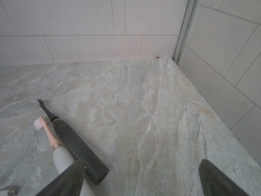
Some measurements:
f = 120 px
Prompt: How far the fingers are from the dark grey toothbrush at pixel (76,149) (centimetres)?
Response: 14.5

